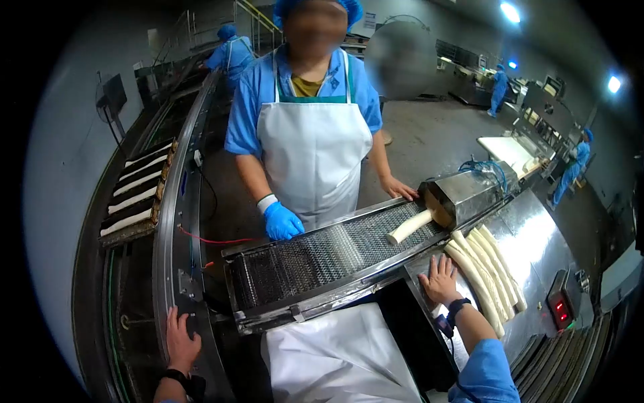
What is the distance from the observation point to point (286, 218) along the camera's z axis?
0.600 meters

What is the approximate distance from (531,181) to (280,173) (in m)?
1.737

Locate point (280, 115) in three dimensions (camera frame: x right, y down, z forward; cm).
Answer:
(-14.4, -22.9, 48.6)

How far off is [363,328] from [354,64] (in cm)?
82.0

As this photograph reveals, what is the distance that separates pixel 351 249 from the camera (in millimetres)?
619

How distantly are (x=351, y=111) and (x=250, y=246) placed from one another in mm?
532

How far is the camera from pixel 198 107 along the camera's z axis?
133.7cm

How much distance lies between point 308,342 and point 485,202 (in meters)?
0.859

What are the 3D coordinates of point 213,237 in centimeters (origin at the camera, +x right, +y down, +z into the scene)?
(-121.7, 32.8, 176.3)

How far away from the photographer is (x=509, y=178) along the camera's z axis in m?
0.798

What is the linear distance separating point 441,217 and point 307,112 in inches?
22.22

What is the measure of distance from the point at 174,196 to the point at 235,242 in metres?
0.366

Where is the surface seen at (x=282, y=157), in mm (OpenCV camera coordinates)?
(-155, -131, 565)

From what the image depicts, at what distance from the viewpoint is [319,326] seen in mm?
617

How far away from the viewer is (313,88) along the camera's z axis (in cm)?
48.3

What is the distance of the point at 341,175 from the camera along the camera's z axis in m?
0.639

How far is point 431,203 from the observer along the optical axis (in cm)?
70.8

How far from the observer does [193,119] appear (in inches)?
45.61
